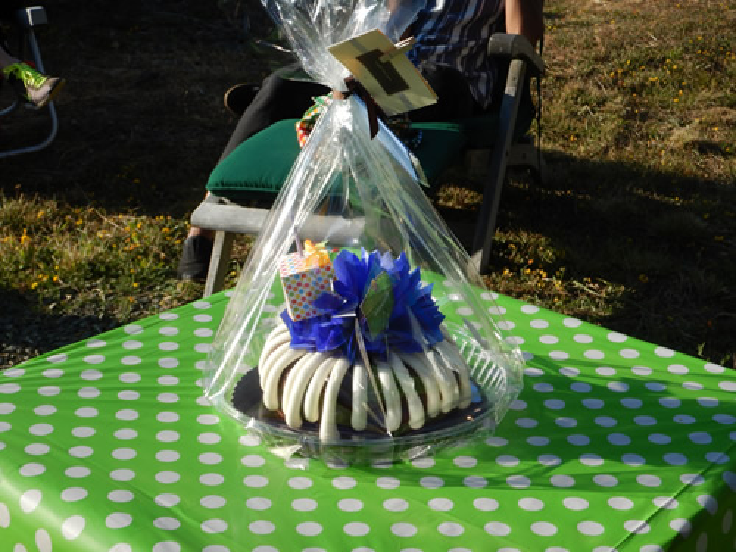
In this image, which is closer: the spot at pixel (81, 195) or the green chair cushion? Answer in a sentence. The green chair cushion is the nearer one.
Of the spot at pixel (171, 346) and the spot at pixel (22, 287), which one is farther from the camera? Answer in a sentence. The spot at pixel (22, 287) lies farther out.
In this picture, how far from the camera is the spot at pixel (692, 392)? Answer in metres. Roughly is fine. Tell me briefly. 1.7 meters from the camera.
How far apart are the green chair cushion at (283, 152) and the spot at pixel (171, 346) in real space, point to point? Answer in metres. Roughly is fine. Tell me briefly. About 0.6 meters apart.
